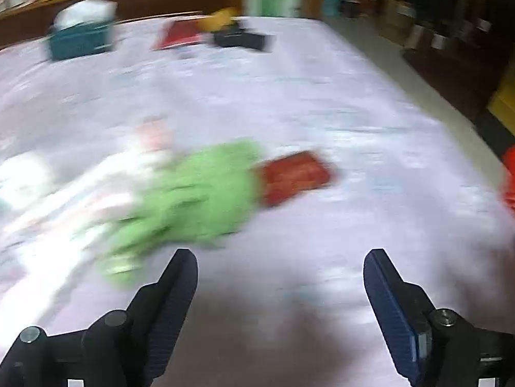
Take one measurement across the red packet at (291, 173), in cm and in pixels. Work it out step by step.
True span ≈ 3.5 cm
Edges: (285, 156), (300, 194)
Span in the image = √((300 - 285)² + (194 - 156)²) = 41 px
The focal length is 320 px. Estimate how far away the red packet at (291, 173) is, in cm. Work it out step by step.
Depth = focal length · true span / span in the image = 320 · 3.5 / 41 = 27.3 cm
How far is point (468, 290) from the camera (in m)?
0.205
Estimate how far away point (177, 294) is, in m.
0.090
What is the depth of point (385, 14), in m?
3.225
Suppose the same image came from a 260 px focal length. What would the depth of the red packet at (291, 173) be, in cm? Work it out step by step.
Depth = focal length · true span / span in the image = 260 · 3.5 / 41 = 22.2 cm
